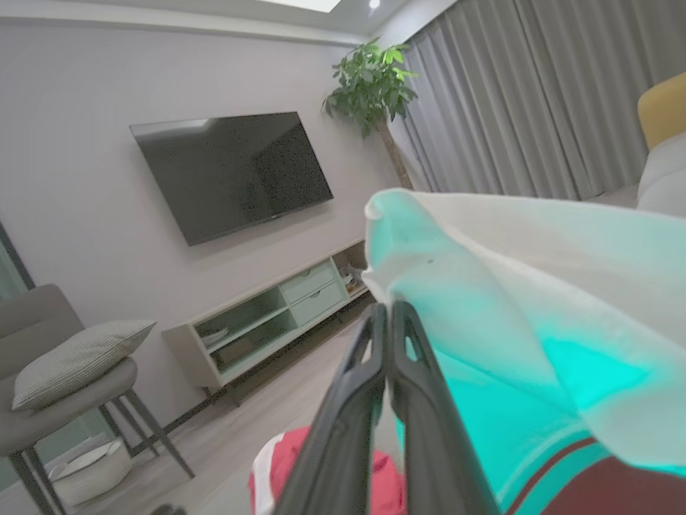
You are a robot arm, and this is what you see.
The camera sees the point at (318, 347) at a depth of 2337 mm.
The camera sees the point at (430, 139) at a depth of 3870 mm.
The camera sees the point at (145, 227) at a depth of 2216 mm.
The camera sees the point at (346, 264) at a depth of 2976 mm.
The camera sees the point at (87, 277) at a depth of 1985 mm.
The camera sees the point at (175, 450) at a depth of 1455 mm.
